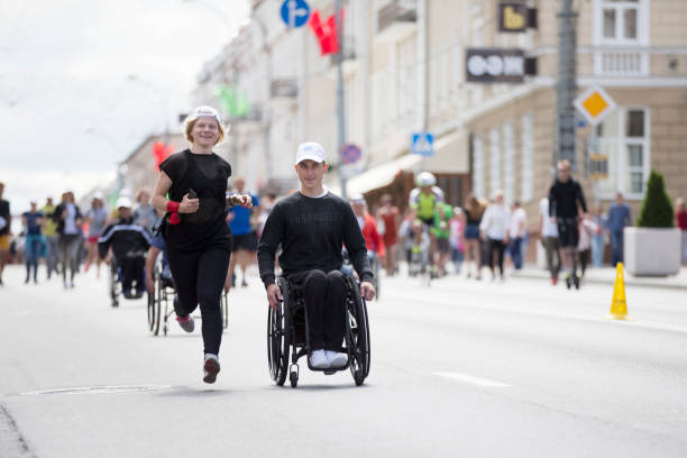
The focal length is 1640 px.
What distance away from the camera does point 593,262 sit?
3597cm

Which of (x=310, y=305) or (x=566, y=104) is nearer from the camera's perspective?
(x=310, y=305)

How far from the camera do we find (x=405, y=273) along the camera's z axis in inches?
1457

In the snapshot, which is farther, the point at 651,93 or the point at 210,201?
the point at 651,93

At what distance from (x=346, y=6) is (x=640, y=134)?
92.7 ft

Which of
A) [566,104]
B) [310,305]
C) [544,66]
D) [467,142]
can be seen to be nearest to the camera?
[310,305]

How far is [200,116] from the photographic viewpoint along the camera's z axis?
1034 cm

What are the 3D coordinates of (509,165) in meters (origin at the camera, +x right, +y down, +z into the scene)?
(4.29, -1.64, 42.34)

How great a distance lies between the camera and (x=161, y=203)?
10.2 m

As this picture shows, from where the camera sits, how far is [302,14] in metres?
46.3

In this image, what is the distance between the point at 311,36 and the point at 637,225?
47009mm

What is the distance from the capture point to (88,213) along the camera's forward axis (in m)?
28.9

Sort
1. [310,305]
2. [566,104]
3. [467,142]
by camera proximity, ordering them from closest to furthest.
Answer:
1. [310,305]
2. [566,104]
3. [467,142]

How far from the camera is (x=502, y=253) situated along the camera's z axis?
2964 centimetres

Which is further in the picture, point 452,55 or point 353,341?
point 452,55

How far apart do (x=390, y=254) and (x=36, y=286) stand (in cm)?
785

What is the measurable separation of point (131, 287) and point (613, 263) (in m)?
18.2

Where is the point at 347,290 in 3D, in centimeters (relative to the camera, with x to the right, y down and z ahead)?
(2, 36, 968)

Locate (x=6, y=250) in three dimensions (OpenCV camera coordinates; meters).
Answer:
(-5.96, 0.39, 28.91)

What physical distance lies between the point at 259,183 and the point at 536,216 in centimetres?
4143

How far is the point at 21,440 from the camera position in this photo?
7527mm

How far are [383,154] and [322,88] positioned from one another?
50.2 ft

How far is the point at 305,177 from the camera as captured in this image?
31.9ft
